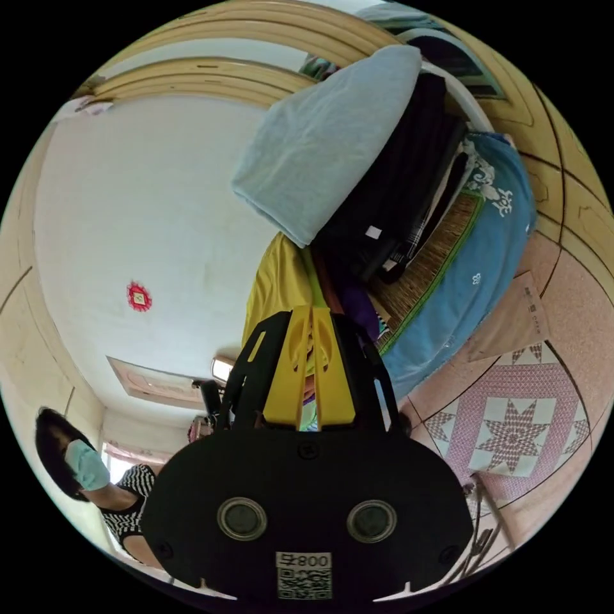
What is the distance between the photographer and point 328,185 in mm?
180

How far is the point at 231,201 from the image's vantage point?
2.835ft

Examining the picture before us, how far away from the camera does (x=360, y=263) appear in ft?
0.947

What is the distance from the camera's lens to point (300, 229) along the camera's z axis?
20.4 cm

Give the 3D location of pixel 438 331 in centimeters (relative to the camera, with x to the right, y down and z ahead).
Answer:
(27.0, 4.2, 32.4)

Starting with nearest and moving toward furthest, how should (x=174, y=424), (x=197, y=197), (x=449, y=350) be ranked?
(x=449, y=350), (x=197, y=197), (x=174, y=424)

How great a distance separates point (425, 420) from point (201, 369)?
1.983 metres

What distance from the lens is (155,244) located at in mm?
852

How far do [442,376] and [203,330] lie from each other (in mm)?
1689

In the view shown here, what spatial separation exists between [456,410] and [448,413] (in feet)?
0.146

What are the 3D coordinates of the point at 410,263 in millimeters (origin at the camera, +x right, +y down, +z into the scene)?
(205, -99, 329)

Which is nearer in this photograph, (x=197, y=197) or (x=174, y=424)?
(x=197, y=197)

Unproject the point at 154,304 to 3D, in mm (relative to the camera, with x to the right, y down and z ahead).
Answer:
(-1219, -58, 1098)

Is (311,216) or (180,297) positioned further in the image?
(180,297)

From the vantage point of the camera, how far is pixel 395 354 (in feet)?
1.184

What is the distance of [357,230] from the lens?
0.210 metres

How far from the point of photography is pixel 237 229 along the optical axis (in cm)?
99.7

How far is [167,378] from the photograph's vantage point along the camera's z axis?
166.2 cm

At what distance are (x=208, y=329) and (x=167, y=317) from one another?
1.184 ft

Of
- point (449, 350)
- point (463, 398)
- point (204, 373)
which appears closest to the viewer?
point (449, 350)

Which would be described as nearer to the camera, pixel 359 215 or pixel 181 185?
pixel 359 215

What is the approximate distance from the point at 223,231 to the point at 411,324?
110.8 cm

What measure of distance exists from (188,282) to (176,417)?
2743 mm
